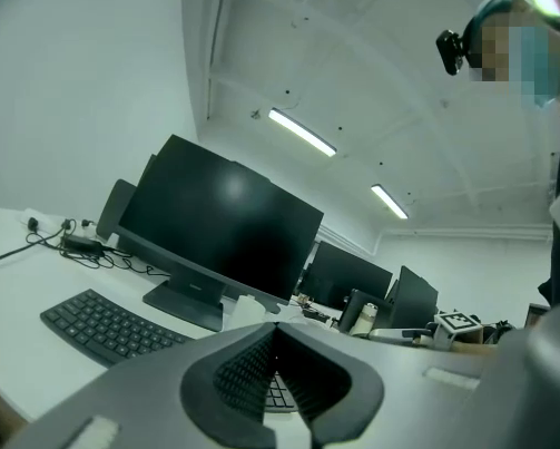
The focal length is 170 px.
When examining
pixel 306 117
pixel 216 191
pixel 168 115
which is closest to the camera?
pixel 216 191

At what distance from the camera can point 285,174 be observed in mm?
3718

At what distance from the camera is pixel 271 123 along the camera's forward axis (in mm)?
3136

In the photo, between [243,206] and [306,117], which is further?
[306,117]

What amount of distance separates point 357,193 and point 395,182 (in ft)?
3.397

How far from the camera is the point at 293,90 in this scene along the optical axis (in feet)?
7.923

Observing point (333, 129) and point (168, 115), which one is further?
point (333, 129)

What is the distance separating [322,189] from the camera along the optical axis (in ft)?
13.033

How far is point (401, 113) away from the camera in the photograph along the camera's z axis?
6.518 feet

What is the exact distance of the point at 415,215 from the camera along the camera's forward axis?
148.13 inches

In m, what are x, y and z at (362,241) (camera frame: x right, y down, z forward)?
(2.215, 0.425, 4.253)

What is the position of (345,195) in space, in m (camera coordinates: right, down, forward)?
(1.685, -0.759, 4.175)

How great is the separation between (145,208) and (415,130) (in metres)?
3.370

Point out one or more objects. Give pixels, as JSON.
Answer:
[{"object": "keyboard", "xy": [114, 329]}]

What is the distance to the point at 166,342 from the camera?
0.696 ft

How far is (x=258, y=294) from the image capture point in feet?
1.439

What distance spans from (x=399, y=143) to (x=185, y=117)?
3.571 meters

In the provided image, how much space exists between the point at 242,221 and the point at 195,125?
11.130 feet
